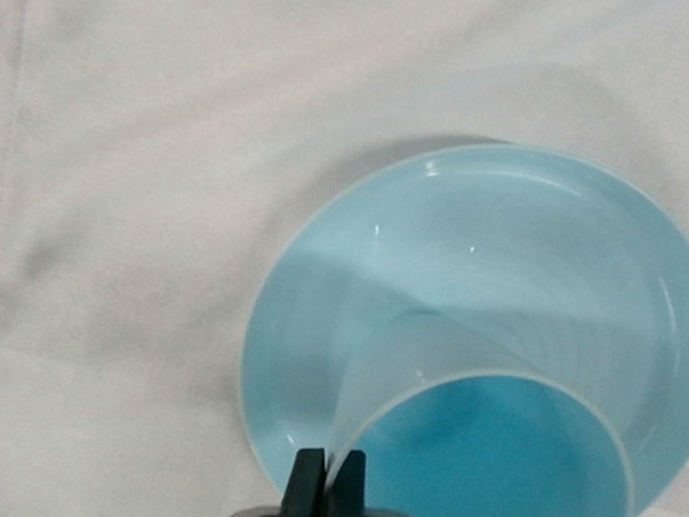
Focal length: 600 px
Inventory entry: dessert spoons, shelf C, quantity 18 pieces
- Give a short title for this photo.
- Gripper at a Blue Cup's Rim
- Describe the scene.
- A light blue cup, brighter blue inside, sits over a light blue plate on a pale, slightly wrinkled cloth. The dark tips of a gripper are at the cup's rim, at the bottom of the view.
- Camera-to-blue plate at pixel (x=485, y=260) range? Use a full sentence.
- The distance from the camera to the blue plate at pixel (x=485, y=260) is 22.7 centimeters.
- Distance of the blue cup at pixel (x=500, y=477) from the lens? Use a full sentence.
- The camera depth at the blue cup at pixel (x=500, y=477) is 20.7 centimeters.
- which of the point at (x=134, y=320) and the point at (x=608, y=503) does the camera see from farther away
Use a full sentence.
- Of the point at (x=134, y=320) and the point at (x=608, y=503), the more remote from the camera is the point at (x=134, y=320).
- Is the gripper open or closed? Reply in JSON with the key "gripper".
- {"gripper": "closed"}
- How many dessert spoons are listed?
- The entry lists 18 pieces.
